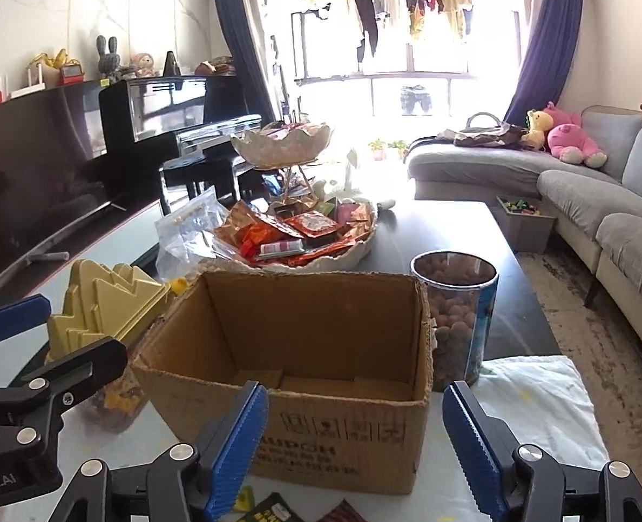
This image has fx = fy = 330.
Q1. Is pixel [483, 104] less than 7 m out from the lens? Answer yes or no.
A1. yes

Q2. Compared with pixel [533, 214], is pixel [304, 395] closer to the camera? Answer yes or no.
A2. yes

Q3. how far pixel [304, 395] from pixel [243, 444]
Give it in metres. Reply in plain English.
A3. The 3D distance between pixel [304, 395] and pixel [243, 444] comes to 0.104 m.

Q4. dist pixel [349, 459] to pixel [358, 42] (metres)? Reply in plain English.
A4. A straight line from pixel [349, 459] to pixel [358, 42] would be 3.537 m long.

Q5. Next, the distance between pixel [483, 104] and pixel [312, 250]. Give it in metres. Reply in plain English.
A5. The 3D distance between pixel [483, 104] and pixel [312, 250] comes to 3.816 m.

